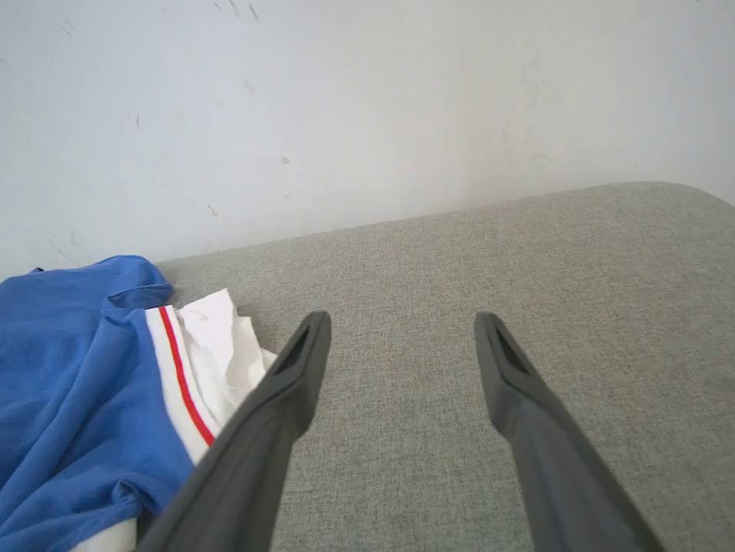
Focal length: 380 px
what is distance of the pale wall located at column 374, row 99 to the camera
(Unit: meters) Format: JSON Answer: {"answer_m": 0.416}
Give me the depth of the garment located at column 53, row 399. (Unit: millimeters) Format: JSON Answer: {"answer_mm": 244}
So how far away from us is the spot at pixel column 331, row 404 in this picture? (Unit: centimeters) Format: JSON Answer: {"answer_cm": 21.5}
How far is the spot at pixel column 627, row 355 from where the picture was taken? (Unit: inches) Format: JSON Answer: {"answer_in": 7.8}
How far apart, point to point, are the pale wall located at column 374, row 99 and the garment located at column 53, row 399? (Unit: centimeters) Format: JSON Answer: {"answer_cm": 37.8}
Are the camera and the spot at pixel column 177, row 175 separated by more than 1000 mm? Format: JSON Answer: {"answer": false}
